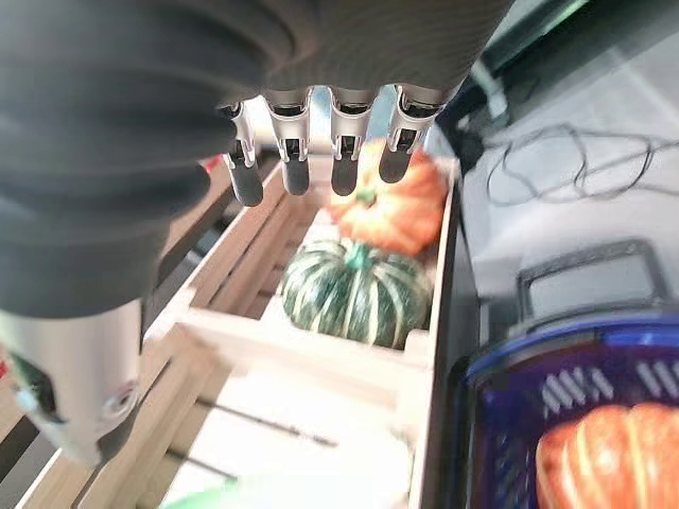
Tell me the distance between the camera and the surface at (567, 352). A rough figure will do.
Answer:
0.42 meters.
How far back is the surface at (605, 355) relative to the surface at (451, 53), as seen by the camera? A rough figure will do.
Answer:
0.34 meters.
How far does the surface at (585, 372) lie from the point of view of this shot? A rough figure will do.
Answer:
0.43 meters.
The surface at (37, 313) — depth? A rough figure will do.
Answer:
0.06 meters.
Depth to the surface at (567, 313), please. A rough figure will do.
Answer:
0.43 meters.
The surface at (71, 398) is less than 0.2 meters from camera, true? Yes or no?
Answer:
Yes.
